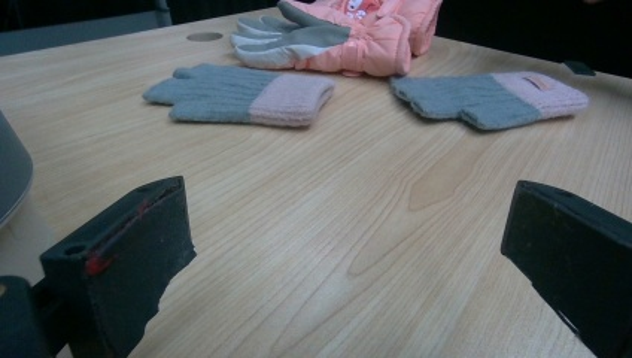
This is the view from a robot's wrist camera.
Can you tell me whether the point at (207, 143) or the point at (161, 333) is closer to the camera?
1. the point at (161, 333)
2. the point at (207, 143)
-> 1. the point at (161, 333)
What is the direct line distance between the point at (161, 333) and the point at (207, 143)?
1. 14.1 centimetres
2. 9.9 centimetres
3. 4.9 centimetres
4. 7.0 centimetres
-> 1. 14.1 centimetres
Work out how far the point at (140, 114) is from the camera's viewpoint.
1. 12.7 centimetres
2. 2.8 centimetres
3. 26.9 centimetres
4. 6.0 centimetres
-> 3. 26.9 centimetres
Between the point at (187, 27) and the point at (538, 300), which is at greater depth?
1. the point at (187, 27)
2. the point at (538, 300)
-> 1. the point at (187, 27)
Out of the point at (197, 49) and the point at (124, 312), which is closer in?
1. the point at (124, 312)
2. the point at (197, 49)
-> 1. the point at (124, 312)
How far off is the point at (140, 114) from the point at (197, 49)?
1. 9.7 centimetres
2. 17.7 centimetres
-> 2. 17.7 centimetres
